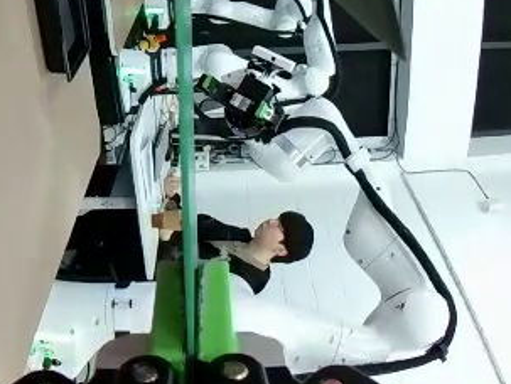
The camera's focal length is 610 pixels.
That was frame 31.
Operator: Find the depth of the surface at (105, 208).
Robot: 7.5 ft or so.
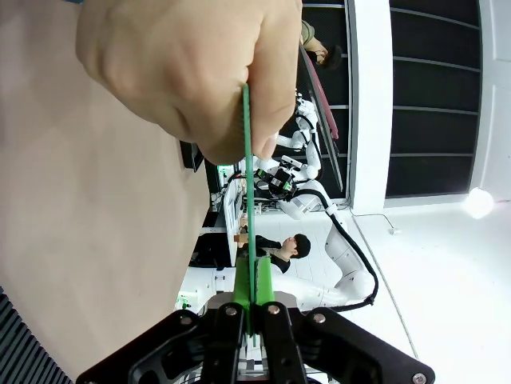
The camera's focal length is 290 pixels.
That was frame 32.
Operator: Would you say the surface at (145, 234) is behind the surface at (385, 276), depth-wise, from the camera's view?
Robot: No
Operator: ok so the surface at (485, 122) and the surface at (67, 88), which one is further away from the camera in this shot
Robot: The surface at (485, 122) sits farther back.
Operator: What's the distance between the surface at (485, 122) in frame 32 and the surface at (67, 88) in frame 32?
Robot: About 19.8 ft apart.
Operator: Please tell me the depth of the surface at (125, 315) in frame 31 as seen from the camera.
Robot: 3.2 ft, roughly.
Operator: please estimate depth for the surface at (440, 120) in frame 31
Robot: Looks like 16.4 ft.
